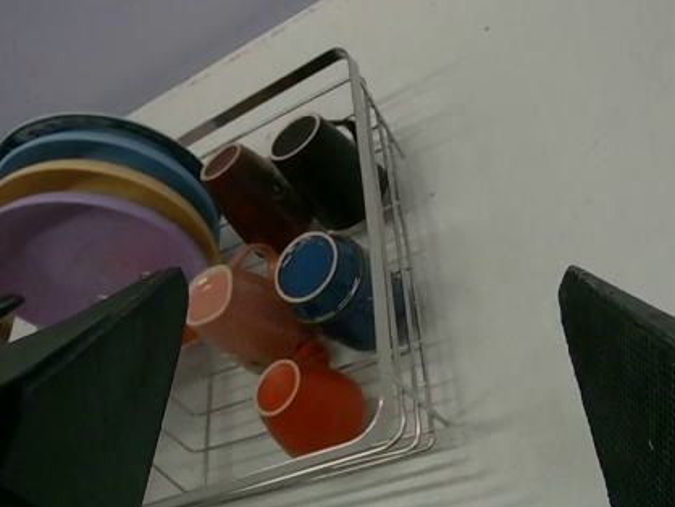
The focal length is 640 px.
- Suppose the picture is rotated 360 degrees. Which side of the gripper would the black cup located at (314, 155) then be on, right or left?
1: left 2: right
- 1
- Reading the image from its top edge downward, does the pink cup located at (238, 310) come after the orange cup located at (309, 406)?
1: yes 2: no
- 2
